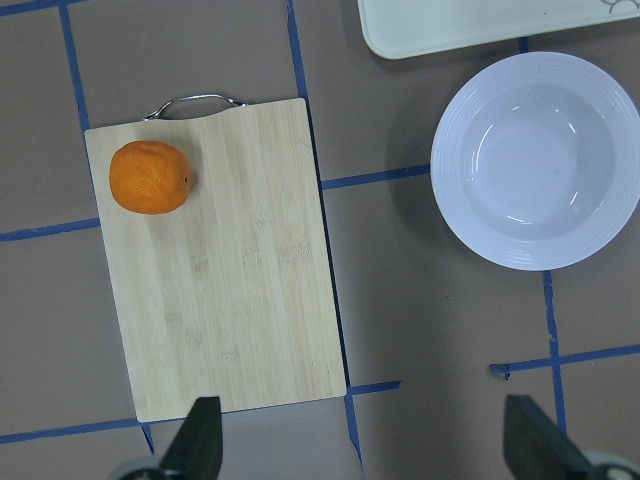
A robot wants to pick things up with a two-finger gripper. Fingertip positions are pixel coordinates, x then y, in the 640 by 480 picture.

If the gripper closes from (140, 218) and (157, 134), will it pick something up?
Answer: Yes

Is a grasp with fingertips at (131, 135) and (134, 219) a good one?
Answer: Yes

